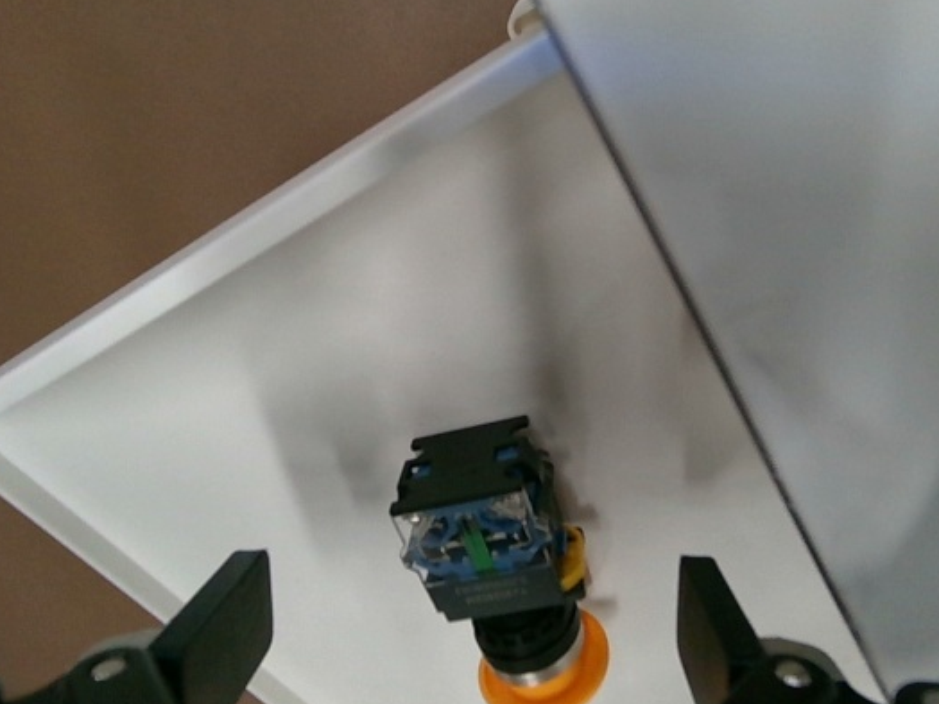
Input: How far away is the button at [486, 538] from the hand's fingertips?
Output: 0.3 inches
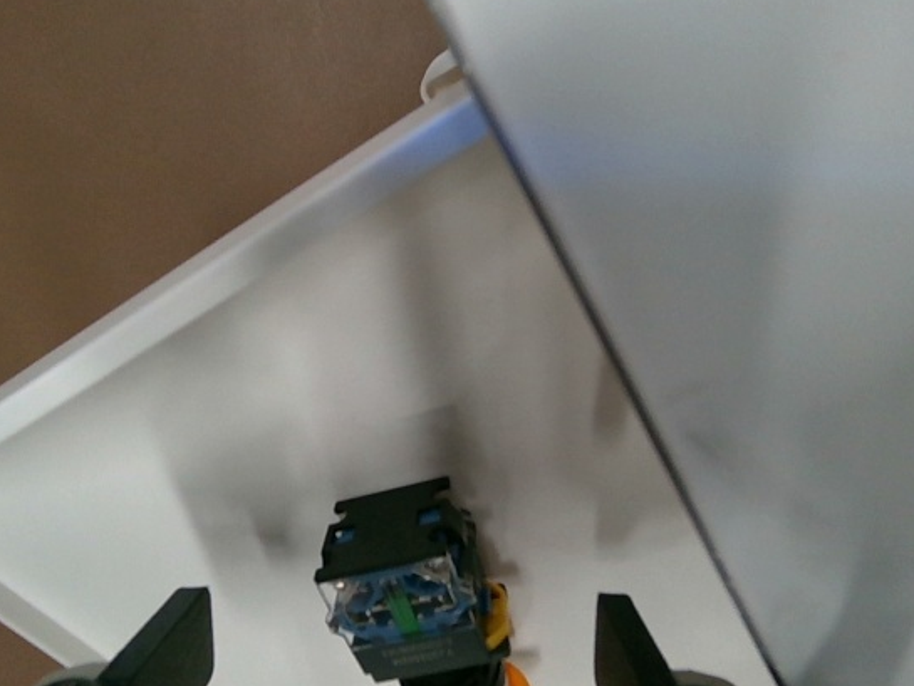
Input: How far away is the button at [413, 611] from the hand's fingertips?
Output: 0.4 inches
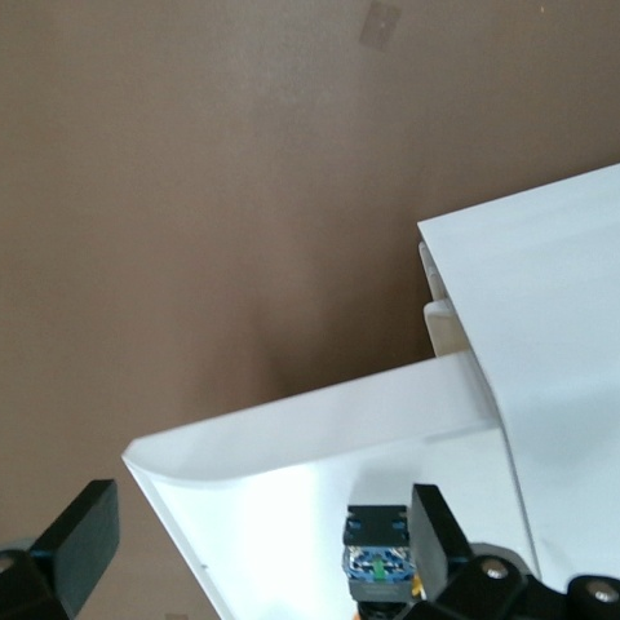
Input: How far away is the button at [379, 557] from the hand's fingertips?
Output: 4.6 inches
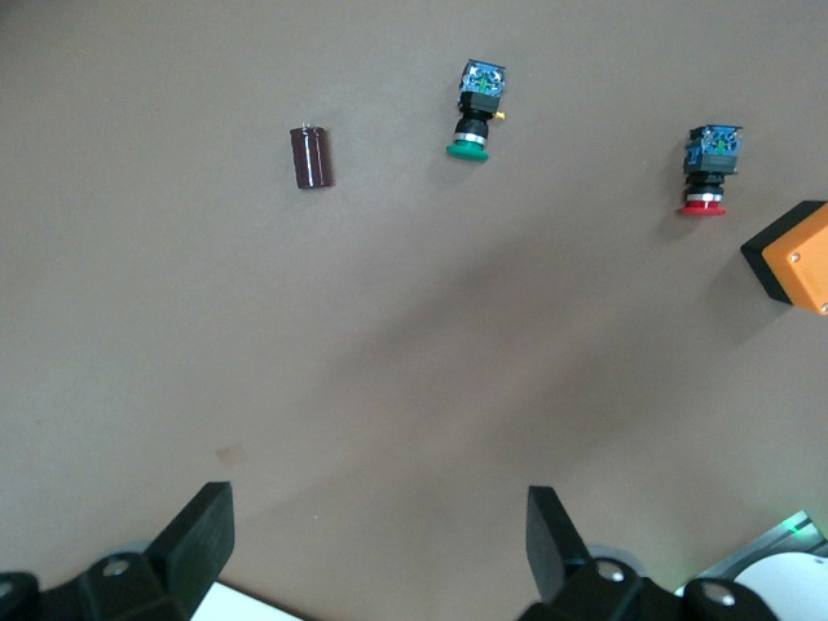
Input: How far away is the red button at [710, 168] from the hand's fingertips?
Output: 17.1 inches
